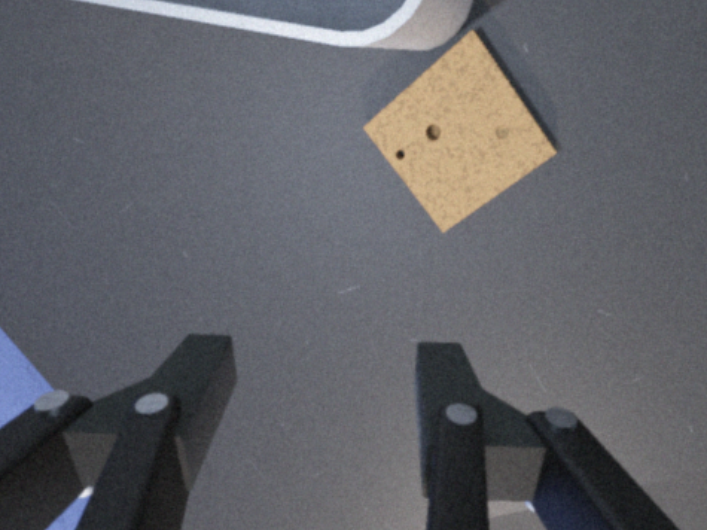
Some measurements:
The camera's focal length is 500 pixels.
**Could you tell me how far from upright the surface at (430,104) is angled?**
90 deg.

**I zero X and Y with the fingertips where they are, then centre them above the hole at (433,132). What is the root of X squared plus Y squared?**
27mm.

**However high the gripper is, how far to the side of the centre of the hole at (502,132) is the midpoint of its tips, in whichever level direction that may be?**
27mm.

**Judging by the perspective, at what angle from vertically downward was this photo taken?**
27 deg.

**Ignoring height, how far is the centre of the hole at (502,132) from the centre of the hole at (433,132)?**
53mm.

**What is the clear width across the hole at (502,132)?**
10mm.

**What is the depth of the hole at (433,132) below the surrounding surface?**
12mm.

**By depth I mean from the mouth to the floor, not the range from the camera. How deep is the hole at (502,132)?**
3mm.

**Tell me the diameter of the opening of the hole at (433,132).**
13mm.

